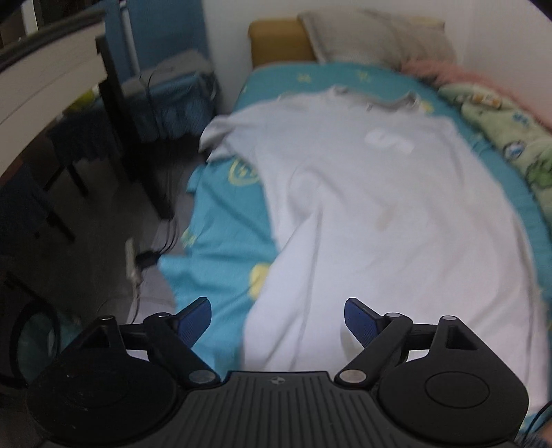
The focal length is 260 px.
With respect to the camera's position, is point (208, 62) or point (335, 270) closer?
point (335, 270)

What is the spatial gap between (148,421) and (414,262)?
0.991ft

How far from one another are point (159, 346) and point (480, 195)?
1.603 feet

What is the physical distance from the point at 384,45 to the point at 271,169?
2.713 feet

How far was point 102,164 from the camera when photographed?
115.9cm

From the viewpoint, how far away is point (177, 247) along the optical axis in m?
0.811

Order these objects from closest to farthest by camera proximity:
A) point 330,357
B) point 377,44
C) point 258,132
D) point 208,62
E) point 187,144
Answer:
point 330,357, point 258,132, point 377,44, point 208,62, point 187,144

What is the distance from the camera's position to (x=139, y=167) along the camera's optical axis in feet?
2.274

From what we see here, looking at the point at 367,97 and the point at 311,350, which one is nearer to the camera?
the point at 311,350

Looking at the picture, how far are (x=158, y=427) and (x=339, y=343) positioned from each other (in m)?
0.217

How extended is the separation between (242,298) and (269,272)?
0.134ft

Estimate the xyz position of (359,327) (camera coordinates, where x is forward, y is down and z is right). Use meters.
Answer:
(0.118, 0.043, 0.040)

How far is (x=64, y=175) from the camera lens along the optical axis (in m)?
1.150

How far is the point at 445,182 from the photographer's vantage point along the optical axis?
34.9 centimetres

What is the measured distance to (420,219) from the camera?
311 mm

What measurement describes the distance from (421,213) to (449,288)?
11.9 cm

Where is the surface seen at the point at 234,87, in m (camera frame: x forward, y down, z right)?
(1.101, -0.760, -0.217)

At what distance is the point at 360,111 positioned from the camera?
50.5 centimetres

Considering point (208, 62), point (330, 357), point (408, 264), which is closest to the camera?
point (330, 357)

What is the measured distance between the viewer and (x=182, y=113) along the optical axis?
0.807m

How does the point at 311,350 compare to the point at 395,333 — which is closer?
the point at 395,333

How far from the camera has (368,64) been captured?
0.734 meters

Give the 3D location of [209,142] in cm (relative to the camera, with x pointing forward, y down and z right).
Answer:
(50.4, -20.7, -14.5)
